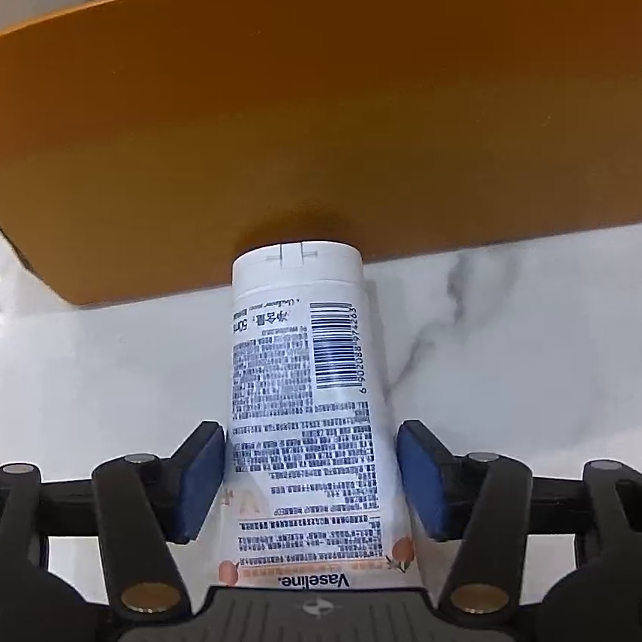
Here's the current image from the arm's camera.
### What would you say the width of the barcode is (mm)? Leave out the unit.
12

### Could you check which is nearer to the camera, the barcode or the orange box located at column 374, row 97?
orange box

